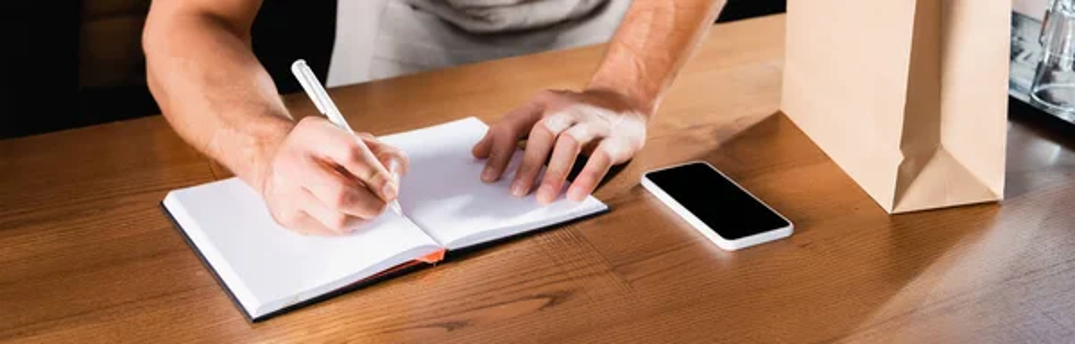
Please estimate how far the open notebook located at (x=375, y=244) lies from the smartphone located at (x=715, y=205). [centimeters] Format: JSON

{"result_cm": 24}

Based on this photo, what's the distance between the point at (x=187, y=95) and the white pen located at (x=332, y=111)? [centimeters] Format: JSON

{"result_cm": 18}

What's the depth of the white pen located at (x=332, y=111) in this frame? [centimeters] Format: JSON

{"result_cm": 120}

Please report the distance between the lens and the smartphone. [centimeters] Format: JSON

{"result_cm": 121}

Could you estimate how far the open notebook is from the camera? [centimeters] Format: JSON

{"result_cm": 114}

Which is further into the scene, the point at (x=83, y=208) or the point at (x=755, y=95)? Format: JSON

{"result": "point at (x=755, y=95)"}

